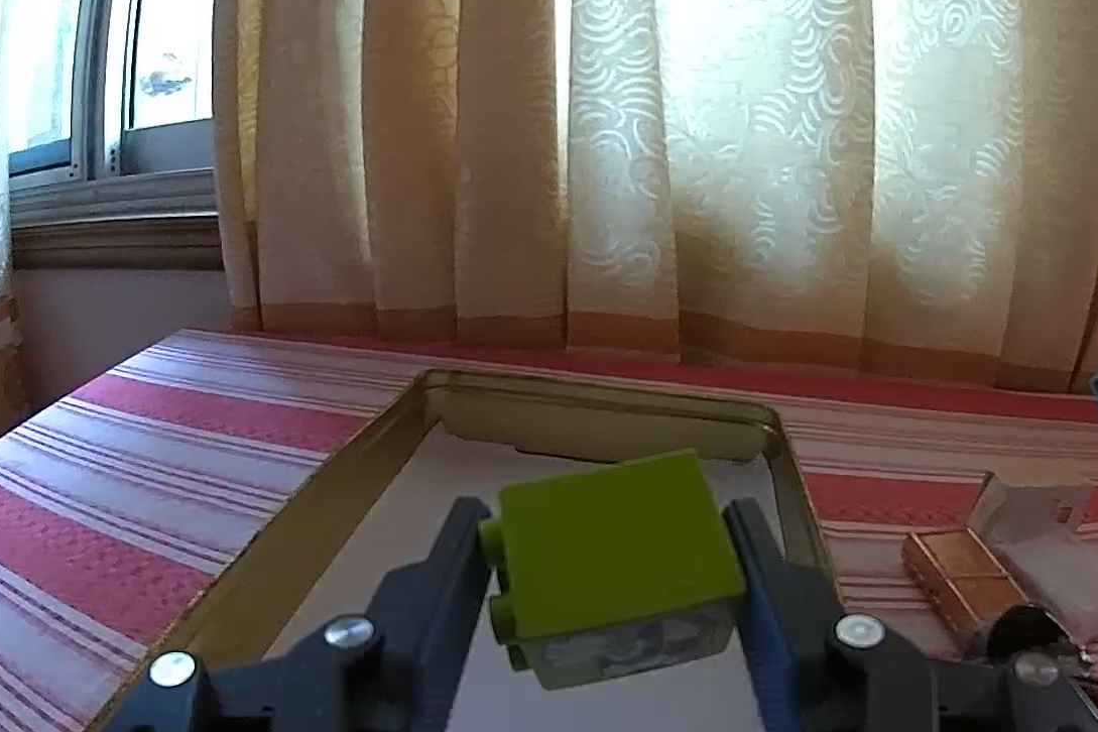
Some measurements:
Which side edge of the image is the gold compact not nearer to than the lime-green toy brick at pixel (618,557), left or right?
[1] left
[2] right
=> [1] left
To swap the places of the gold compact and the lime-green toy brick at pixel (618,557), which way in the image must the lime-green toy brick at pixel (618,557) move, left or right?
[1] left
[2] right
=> [2] right
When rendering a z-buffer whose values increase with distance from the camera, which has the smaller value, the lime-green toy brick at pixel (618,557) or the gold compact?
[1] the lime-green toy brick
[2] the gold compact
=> [1] the lime-green toy brick
